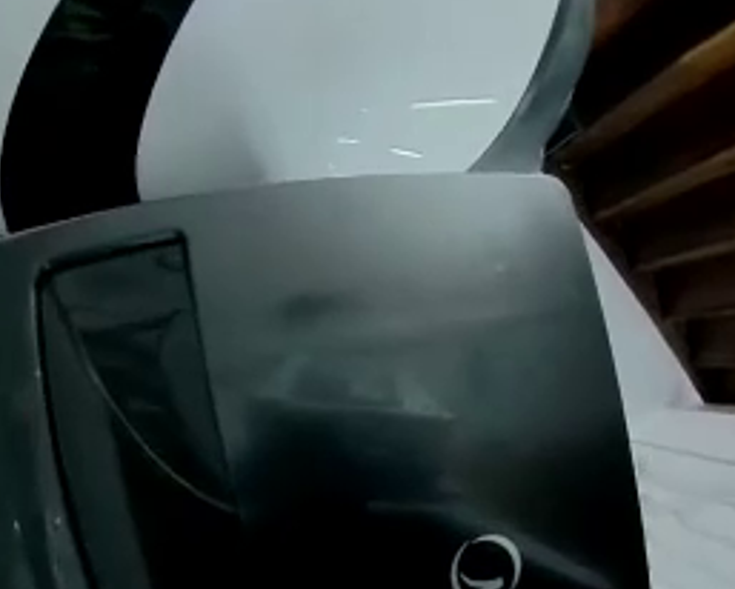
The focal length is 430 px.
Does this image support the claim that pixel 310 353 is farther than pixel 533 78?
No

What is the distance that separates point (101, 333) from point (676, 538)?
2783 mm

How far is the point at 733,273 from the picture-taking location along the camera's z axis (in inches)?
47.74

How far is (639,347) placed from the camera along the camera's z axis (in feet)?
5.180

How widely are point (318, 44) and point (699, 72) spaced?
1204mm

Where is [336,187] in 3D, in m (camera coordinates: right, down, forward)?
(-0.007, -0.024, 0.102)

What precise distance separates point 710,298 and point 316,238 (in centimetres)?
176.4

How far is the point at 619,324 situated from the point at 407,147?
1572 mm

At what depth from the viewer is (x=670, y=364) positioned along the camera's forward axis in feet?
5.218

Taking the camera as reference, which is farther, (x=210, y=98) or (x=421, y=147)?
(x=421, y=147)

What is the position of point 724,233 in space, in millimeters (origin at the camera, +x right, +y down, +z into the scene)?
(1104, -262, 1114)

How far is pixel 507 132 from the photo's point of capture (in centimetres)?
37.0

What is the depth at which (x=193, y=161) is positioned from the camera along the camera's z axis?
303 mm

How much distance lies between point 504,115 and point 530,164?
0.164 metres

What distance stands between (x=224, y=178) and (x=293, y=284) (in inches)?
10.24

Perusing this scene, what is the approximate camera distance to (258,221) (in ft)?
0.321

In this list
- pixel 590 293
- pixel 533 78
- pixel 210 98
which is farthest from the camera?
pixel 533 78

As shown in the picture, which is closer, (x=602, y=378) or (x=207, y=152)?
(x=602, y=378)

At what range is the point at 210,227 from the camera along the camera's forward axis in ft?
0.317

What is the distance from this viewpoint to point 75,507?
0.078 meters

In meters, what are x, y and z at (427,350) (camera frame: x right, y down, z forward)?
(0.013, 0.012, 0.093)

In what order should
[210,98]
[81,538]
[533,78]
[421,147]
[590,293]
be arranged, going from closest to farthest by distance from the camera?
[81,538]
[590,293]
[210,98]
[533,78]
[421,147]

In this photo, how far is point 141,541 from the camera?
77 mm
